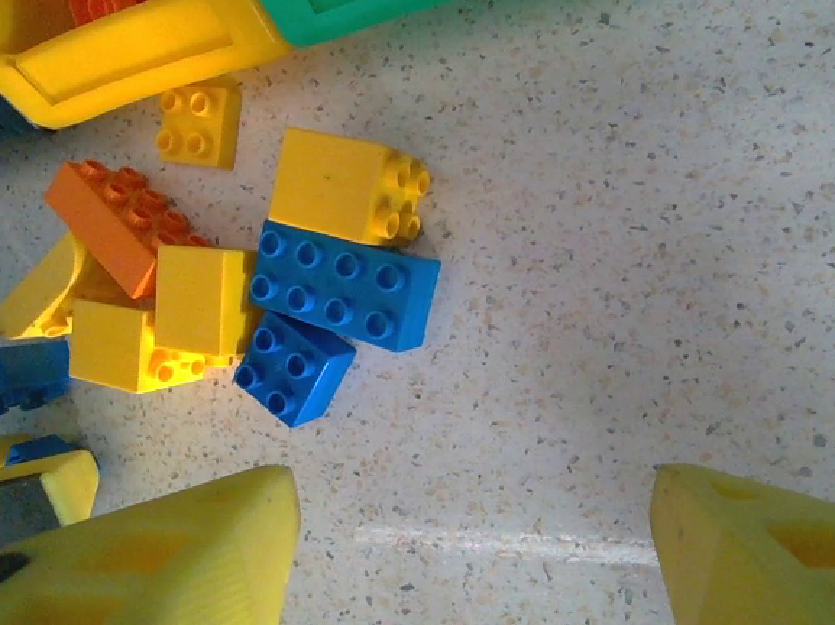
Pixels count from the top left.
Question: State whether the yellow bin at x=65, y=74 lies to the right or left of the long blue brick at x=365, y=292 as seen in the image.
A: left
B: right
Answer: A

Question: Horizontally, relative to the yellow brick at x=342, y=187, is the yellow bin at x=65, y=74 left or right in the picture?
A: left
B: right
Answer: A

Question: Picture-wise, is the yellow brick at x=342, y=187 up or down from the yellow bin at x=65, y=74?
A: down
B: up
Answer: A

